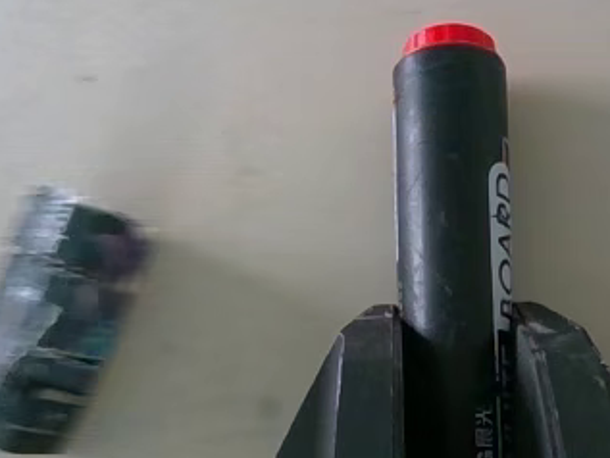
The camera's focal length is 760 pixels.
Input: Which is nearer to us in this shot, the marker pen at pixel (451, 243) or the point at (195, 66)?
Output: The marker pen at pixel (451, 243)
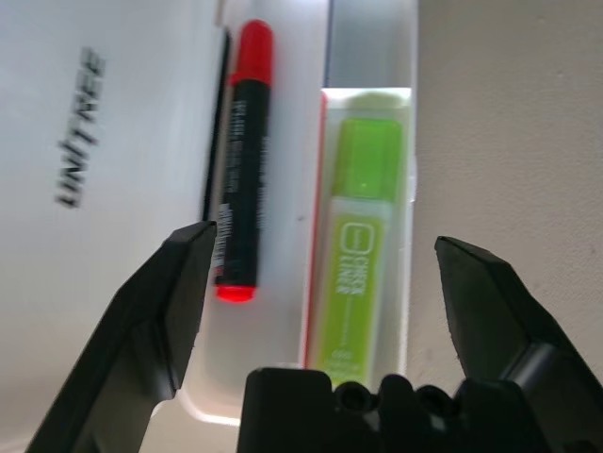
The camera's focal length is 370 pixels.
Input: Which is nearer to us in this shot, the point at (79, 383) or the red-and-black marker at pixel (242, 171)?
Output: The point at (79, 383)
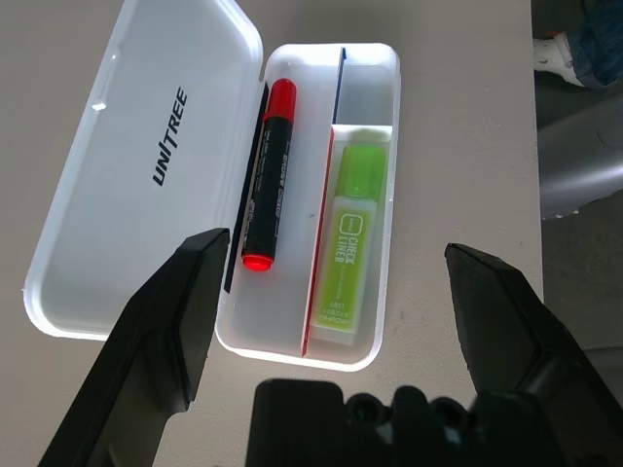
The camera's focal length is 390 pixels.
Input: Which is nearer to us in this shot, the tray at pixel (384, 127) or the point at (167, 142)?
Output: The point at (167, 142)
